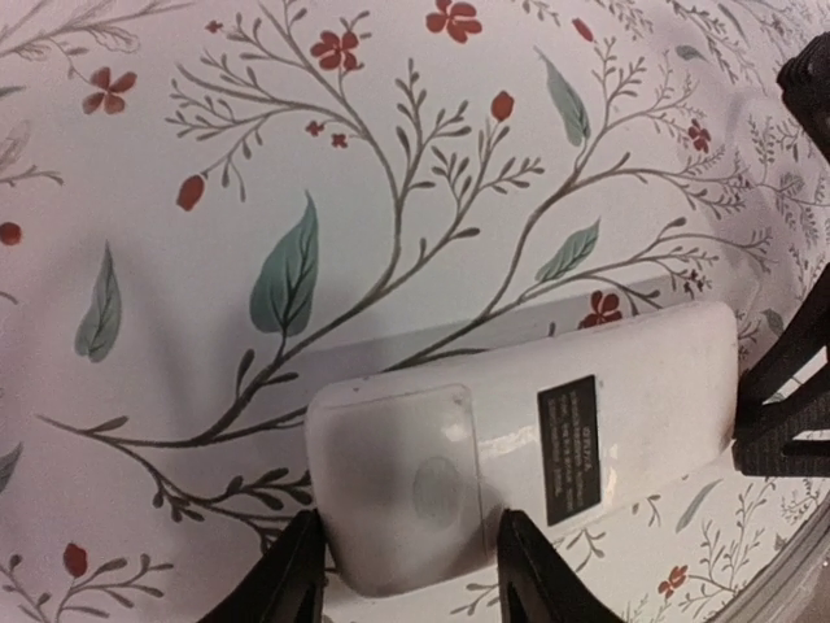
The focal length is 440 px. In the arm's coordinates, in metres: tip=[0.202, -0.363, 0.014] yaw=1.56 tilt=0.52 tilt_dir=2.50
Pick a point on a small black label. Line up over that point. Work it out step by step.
Small black label: at (566, 405)
Where the gripper would land: (412, 533)
Gap right in the image ≈ 0.036 m
Gap up in the image ≈ 0.028 m
Image right, in the arm's axes = (cos(yaw), sin(yaw)) = (cos(1.56), sin(1.56)) = (0.011, 1.000)
Image up, in the arm's axes = (-sin(yaw), cos(yaw)) = (-1.000, 0.011)
Move = gap right × image right + gap up × image up = 0.036 × (0.011, 1.000) + 0.028 × (-1.000, 0.011) = (-0.028, 0.036) m
Target = tip + move = (0.202, -0.363) + (-0.028, 0.036) = (0.174, -0.327) m
Length of the move = √((-0.028)² + 0.036²) = 0.046 m
Lined up already (within 0.02 m)? 0.046 ≥ 0.02, so no
